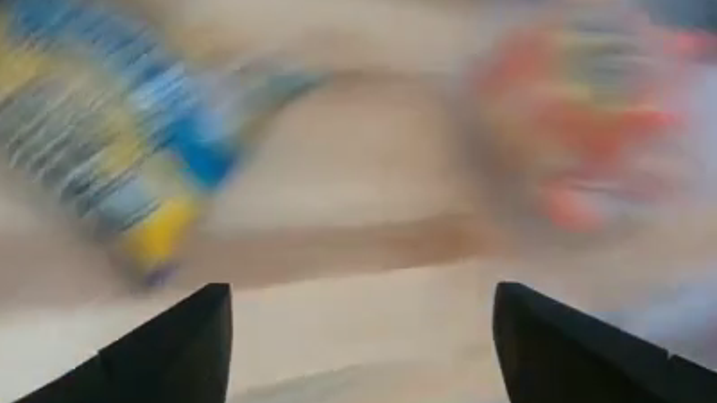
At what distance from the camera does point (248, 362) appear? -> 27cm.
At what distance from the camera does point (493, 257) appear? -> 39cm.
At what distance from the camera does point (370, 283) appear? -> 33cm.
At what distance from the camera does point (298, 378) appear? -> 28cm.
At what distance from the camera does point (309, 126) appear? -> 35cm.
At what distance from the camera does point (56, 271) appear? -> 24cm.
